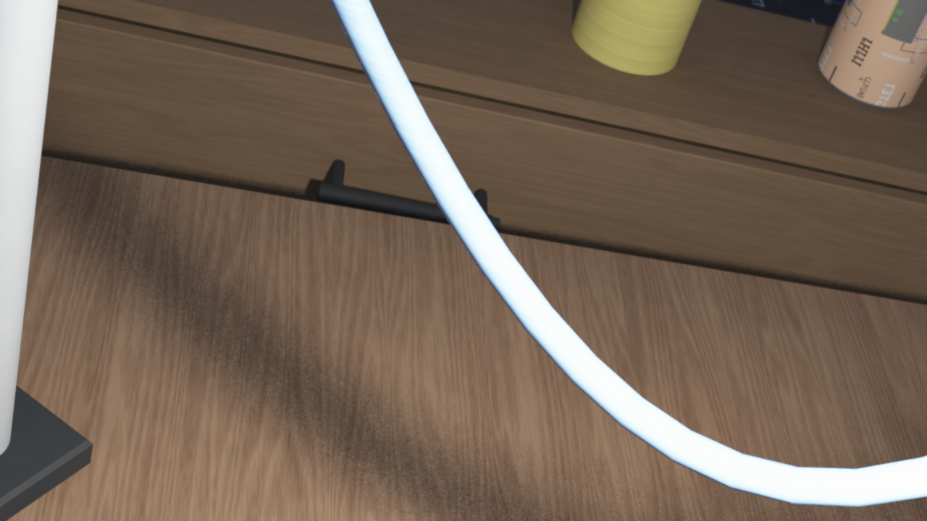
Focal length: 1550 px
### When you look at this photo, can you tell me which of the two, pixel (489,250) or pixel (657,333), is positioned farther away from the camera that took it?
Pixel (657,333).

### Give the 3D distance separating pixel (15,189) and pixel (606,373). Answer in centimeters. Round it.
22 cm.

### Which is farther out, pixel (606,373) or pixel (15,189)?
Pixel (15,189).

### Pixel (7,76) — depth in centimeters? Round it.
48 cm.

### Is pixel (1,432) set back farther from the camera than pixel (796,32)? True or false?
False.

